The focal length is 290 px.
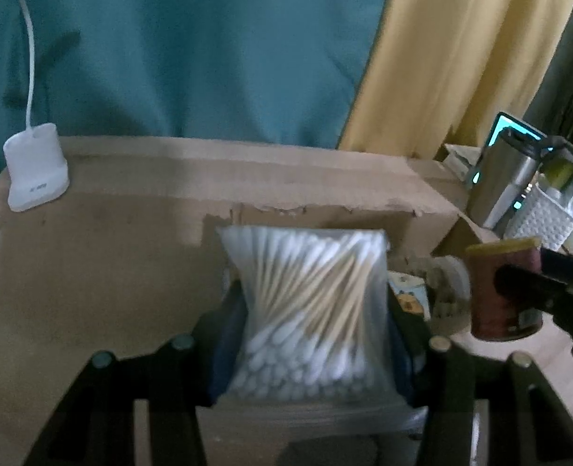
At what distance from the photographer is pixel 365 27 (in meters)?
0.338

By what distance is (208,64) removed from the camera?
0.357 meters

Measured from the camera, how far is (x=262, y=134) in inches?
18.51

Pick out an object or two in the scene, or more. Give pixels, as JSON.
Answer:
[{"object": "white desk lamp", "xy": [34, 166]}]

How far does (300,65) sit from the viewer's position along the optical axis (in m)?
0.380

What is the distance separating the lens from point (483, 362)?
0.066m

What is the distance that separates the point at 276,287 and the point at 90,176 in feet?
1.231

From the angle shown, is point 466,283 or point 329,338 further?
point 466,283

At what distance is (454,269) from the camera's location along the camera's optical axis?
25.4cm

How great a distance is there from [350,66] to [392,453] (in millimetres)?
482

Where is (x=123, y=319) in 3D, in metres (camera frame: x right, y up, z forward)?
(-0.143, -0.076, 0.214)

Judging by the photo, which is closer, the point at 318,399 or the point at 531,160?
the point at 318,399

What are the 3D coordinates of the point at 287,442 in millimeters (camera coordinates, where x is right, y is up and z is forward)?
(-2, -153, 169)

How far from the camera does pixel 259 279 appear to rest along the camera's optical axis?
0.104m

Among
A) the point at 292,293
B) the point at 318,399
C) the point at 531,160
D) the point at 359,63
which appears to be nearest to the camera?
the point at 318,399

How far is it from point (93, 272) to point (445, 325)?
0.326 m

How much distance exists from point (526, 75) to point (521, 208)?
322 millimetres

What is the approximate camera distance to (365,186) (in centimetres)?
43.2
